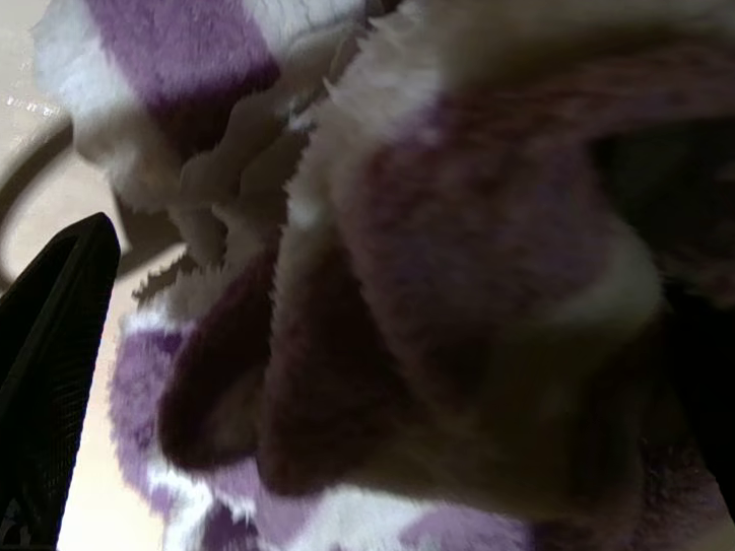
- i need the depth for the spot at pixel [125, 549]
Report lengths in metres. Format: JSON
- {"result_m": 0.196}
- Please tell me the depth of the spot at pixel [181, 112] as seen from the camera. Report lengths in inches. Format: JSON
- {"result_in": 4.3}
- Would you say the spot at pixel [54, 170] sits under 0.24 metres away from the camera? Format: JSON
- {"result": true}
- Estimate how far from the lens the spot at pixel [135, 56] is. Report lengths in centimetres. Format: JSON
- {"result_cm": 11.1}
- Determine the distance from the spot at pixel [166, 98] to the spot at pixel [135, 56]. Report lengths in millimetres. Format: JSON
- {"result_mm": 10}
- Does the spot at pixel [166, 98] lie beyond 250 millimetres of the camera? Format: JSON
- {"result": false}
